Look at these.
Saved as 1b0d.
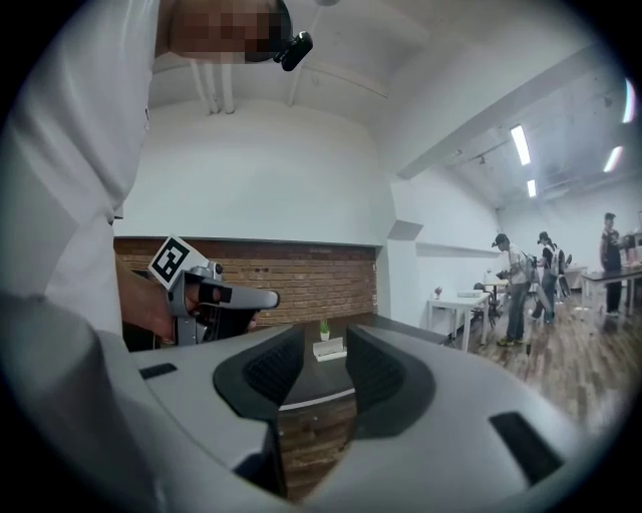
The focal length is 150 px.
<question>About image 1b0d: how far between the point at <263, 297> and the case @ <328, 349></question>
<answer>Roughly 66.7 cm.</answer>
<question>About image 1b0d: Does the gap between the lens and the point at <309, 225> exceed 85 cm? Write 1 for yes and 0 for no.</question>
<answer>1</answer>
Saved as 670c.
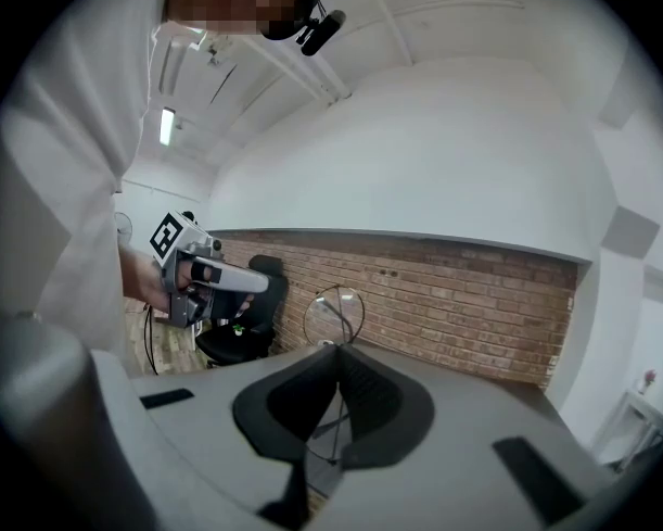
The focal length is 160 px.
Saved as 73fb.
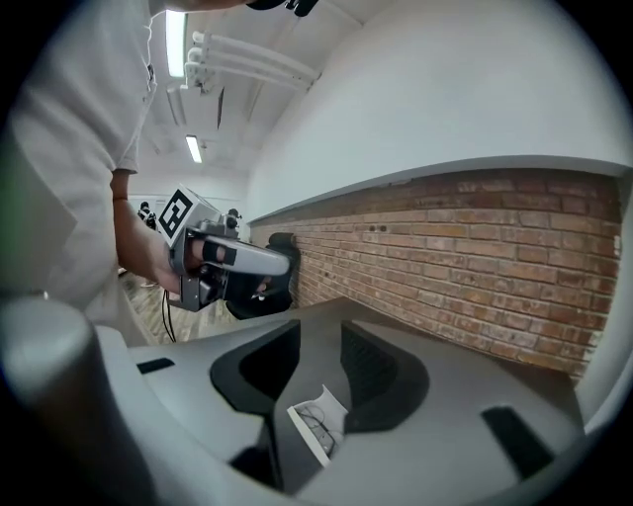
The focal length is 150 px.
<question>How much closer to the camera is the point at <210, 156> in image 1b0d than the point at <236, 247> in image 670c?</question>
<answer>133.6 cm.</answer>
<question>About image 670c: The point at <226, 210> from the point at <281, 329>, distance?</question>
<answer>Roughly 227.0 cm.</answer>
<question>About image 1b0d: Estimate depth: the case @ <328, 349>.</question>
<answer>Roughly 68.8 cm.</answer>
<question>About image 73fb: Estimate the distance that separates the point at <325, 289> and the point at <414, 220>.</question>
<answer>Roughly 79.4 cm.</answer>
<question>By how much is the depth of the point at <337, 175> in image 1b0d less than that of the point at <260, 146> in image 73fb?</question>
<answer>155.5 cm.</answer>
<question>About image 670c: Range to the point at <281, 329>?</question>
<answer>Roughly 146.1 cm.</answer>
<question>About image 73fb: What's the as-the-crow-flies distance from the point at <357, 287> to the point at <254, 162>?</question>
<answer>Roughly 420.6 cm.</answer>
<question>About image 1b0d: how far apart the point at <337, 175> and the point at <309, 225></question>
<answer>Roughly 59.5 cm.</answer>
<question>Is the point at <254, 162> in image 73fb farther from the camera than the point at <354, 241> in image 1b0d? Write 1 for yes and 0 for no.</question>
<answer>1</answer>
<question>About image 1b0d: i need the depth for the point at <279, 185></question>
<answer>Roughly 114.4 cm.</answer>
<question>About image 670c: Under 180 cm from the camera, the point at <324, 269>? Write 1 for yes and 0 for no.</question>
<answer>1</answer>
